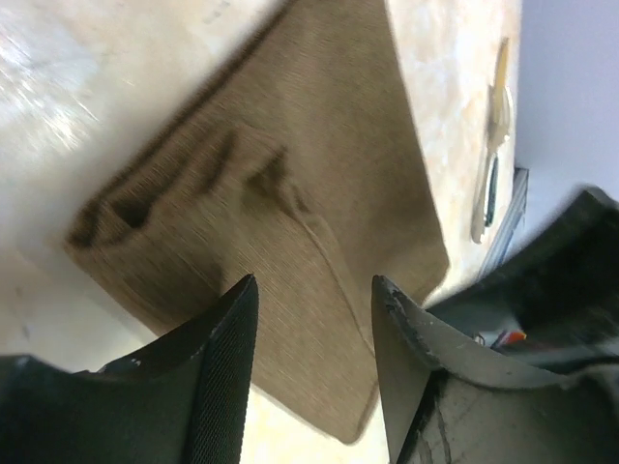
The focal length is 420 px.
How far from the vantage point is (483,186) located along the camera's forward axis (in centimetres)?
44.8

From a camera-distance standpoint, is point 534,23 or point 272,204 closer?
point 272,204

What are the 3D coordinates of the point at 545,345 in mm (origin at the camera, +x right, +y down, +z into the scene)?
(111, 53, 194)

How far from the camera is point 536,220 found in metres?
0.71

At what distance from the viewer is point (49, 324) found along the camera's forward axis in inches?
4.72

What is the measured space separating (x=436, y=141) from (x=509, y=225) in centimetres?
37.2

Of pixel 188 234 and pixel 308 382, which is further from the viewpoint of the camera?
pixel 308 382

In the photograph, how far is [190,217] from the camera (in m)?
0.14

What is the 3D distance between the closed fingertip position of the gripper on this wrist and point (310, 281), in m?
0.06

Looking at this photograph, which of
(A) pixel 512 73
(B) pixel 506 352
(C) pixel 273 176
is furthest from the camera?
(A) pixel 512 73

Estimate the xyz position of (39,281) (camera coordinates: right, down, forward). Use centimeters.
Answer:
(-7.4, 1.4, 11.5)

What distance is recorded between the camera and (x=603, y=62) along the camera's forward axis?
465 mm

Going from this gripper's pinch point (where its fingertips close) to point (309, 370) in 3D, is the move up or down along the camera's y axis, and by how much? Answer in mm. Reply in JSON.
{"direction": "down", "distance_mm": 59}

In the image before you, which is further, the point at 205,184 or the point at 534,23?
the point at 534,23

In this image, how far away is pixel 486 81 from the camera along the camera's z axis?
383mm

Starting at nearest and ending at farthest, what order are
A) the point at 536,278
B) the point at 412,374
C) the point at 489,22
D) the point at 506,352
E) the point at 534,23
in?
1. the point at 412,374
2. the point at 506,352
3. the point at 536,278
4. the point at 489,22
5. the point at 534,23

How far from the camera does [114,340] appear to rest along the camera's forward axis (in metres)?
0.14

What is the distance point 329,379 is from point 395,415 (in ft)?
0.53

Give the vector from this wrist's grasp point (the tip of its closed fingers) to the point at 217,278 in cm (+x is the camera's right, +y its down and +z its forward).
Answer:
(-3.8, -0.1, 1.4)

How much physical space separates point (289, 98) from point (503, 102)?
319 mm

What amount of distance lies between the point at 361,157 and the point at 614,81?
0.43m

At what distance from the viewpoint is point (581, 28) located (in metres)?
0.45

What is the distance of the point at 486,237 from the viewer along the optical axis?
1.748ft

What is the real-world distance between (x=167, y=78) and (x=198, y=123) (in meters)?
0.02

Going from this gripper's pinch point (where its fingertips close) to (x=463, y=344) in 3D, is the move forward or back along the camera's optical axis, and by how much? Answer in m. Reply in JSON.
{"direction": "back", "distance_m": 0.063}

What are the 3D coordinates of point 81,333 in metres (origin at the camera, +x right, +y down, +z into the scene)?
(-0.070, 0.031, 0.128)

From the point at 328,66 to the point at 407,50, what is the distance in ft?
0.28
